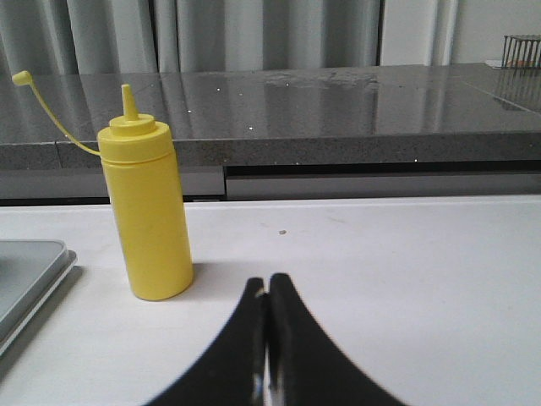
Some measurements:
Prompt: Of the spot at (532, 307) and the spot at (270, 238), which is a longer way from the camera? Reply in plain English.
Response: Of the spot at (532, 307) and the spot at (270, 238), the more distant from the viewpoint is the spot at (270, 238).

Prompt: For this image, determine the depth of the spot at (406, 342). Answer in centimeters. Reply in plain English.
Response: The camera sees the spot at (406, 342) at a depth of 34.5 cm.

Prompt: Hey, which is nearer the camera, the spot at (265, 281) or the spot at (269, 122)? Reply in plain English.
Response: When the spot at (265, 281) and the spot at (269, 122) are compared by distance to the camera, the closer is the spot at (265, 281).

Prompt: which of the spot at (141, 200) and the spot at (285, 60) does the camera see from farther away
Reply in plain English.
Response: Comparing the spot at (285, 60) and the spot at (141, 200), the more distant object is the spot at (285, 60).

